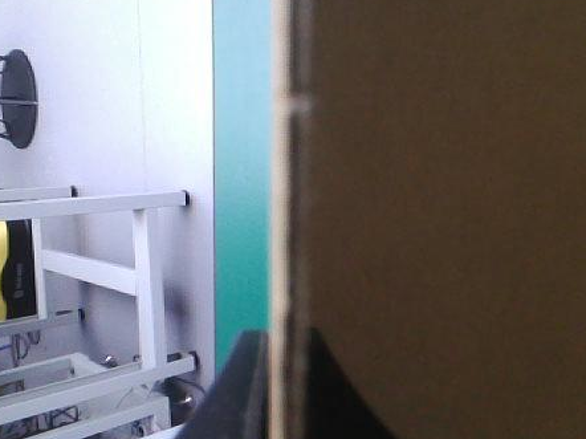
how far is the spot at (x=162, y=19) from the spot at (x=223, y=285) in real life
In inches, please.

73.4 inches

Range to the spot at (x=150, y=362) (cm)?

224.3 centimeters

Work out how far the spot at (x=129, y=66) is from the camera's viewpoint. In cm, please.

248.7 centimeters

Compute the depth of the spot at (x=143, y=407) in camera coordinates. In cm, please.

221.8 centimeters

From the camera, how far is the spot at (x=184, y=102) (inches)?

86.7 inches

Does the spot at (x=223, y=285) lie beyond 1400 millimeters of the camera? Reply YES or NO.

NO

